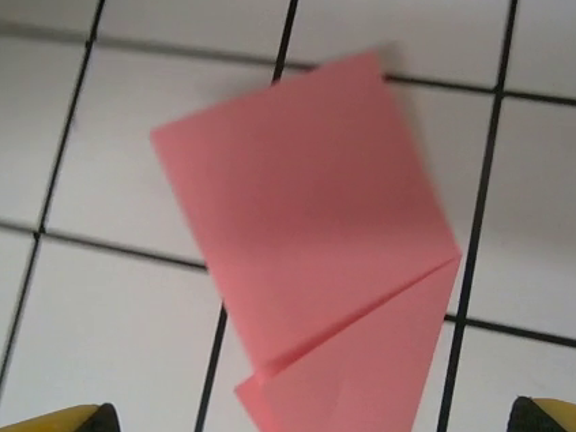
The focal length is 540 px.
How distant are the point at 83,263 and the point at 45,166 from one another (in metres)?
0.054

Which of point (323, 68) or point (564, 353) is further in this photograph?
point (323, 68)

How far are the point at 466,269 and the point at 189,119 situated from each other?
0.136 metres

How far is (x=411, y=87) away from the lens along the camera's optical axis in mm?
241

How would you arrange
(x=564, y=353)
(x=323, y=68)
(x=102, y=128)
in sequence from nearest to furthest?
(x=564, y=353) < (x=323, y=68) < (x=102, y=128)

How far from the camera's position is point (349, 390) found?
21.6 centimetres

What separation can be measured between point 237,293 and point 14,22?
19.1cm

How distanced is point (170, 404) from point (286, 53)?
0.168m

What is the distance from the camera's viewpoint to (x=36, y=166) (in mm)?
269

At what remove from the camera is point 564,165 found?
0.222 meters

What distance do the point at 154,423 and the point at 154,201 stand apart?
0.328 ft

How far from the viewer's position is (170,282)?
0.803 feet

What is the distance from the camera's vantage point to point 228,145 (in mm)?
239

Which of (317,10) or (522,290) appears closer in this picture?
(522,290)

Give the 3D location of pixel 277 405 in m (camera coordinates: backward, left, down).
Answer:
(-0.215, 0.004, 0.077)

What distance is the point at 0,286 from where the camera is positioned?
26.0 centimetres

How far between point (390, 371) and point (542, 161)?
109 mm

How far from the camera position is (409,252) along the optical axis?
22.7cm

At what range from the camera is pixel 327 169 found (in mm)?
236

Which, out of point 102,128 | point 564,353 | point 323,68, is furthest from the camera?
point 102,128

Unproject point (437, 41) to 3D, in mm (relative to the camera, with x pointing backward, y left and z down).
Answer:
(-242, -68, -78)

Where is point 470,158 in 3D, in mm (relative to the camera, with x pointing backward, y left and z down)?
(-230, -79, -25)

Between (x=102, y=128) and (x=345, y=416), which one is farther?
(x=102, y=128)
